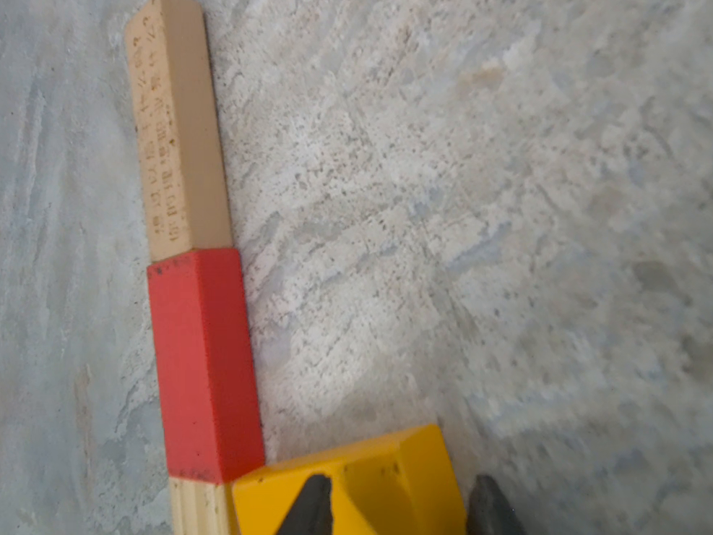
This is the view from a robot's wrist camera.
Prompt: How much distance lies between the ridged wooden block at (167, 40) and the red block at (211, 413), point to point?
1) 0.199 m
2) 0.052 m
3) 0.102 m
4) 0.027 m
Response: 3)

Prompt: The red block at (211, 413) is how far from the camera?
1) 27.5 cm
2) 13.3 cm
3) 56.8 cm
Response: 2)

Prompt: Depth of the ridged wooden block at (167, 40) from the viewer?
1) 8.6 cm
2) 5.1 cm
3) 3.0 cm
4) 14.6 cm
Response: 4)

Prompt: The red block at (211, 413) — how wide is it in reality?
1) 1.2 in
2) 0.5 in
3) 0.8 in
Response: 1)

